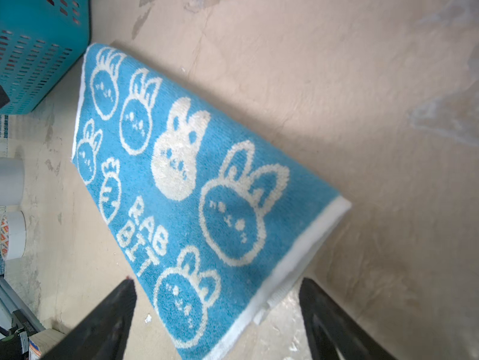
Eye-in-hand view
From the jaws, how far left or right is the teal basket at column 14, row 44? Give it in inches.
8.7 inches to the left.
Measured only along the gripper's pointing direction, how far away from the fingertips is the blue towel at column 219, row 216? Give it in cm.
3.4 centimeters.
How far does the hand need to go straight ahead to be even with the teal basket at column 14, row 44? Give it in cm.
20.2 centimeters.
